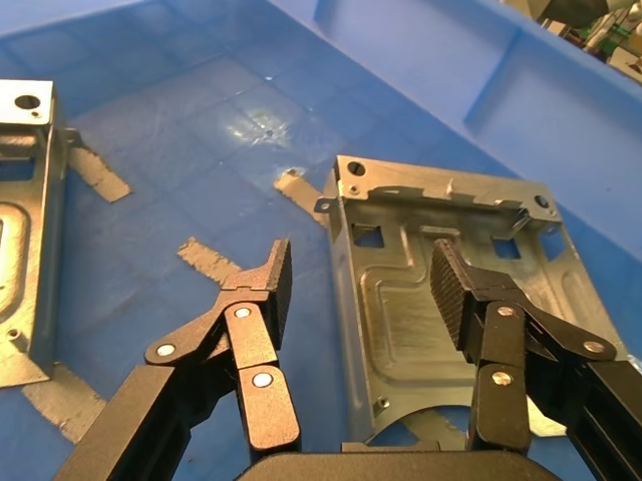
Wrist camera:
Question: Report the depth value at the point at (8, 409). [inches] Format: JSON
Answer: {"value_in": 5.4}

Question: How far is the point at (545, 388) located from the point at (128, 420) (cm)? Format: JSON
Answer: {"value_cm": 9.3}

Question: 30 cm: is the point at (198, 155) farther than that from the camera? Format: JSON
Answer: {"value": false}

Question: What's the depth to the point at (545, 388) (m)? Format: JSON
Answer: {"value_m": 0.104}

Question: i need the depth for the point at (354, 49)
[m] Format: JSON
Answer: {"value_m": 0.282}

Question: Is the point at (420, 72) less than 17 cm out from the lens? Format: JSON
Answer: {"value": false}

